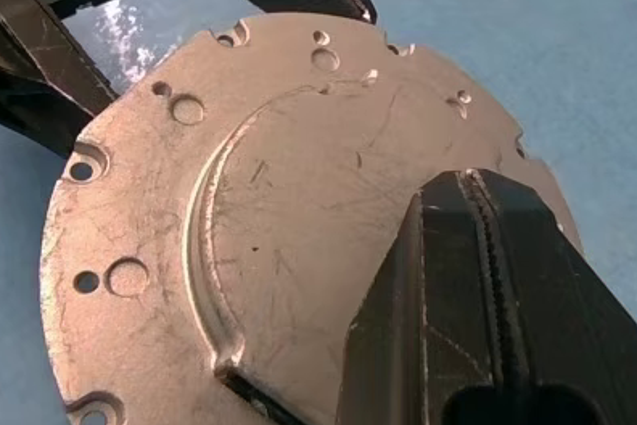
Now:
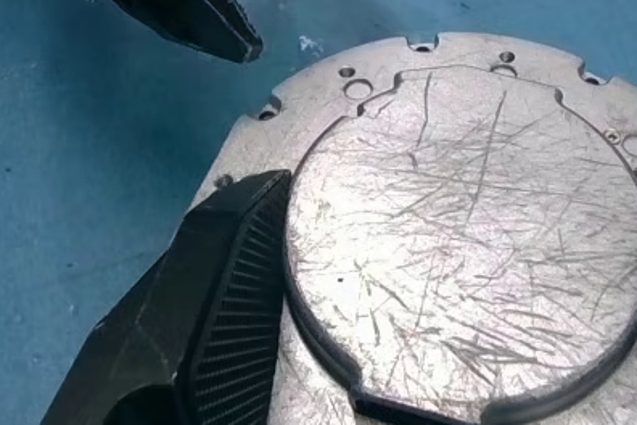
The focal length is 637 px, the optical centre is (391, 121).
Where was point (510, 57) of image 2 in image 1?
moved
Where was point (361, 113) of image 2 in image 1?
moved
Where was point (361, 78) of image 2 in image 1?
moved
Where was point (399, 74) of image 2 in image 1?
moved
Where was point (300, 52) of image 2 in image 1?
hidden
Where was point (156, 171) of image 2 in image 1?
hidden
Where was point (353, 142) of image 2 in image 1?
moved
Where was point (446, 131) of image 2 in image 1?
moved
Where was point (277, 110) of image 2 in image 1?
on the gripper
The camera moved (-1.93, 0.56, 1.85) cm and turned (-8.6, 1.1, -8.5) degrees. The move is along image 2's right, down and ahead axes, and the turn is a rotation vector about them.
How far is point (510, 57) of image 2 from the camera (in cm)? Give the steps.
Match in image 1: it moved, so can't triangulate
Depth ≈ 12.8 cm
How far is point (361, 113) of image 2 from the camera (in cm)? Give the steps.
Match in image 1: it moved, so can't triangulate
Depth ≈ 11.2 cm
